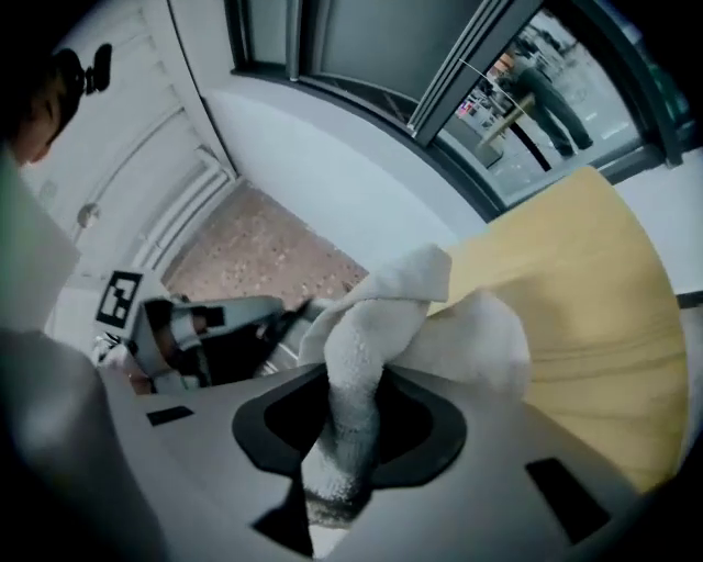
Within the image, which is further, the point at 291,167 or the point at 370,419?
the point at 291,167

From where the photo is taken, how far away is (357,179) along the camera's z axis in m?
0.728

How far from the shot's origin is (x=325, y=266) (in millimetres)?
1627

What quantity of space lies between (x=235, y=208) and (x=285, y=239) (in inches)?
28.25

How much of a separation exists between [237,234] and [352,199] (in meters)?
1.323

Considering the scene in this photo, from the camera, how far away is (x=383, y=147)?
624 millimetres

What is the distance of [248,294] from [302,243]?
2.398 ft

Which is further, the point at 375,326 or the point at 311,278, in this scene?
the point at 311,278

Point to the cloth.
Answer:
[349, 440]

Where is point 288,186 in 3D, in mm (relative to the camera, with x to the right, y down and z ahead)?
(-512, -774, 1181)

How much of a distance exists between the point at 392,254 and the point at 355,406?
1.114 meters

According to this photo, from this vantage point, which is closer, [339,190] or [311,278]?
[339,190]

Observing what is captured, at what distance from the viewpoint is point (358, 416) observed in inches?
2.95

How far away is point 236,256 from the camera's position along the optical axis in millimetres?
1458

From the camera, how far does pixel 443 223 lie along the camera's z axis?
24.74 inches

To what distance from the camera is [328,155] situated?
684 mm

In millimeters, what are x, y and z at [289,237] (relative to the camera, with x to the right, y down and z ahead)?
(-631, -448, 1589)

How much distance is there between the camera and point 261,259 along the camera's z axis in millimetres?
1507
